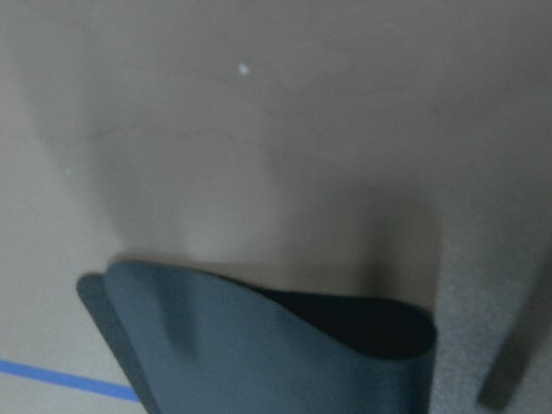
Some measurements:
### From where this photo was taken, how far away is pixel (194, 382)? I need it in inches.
Around 6.1 in

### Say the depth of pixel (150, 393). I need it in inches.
Around 6.7 in

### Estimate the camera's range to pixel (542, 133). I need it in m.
Around 0.086 m

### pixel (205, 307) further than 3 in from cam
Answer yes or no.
Yes

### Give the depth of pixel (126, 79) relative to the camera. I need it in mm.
Around 102 mm

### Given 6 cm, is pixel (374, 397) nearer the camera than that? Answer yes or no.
No

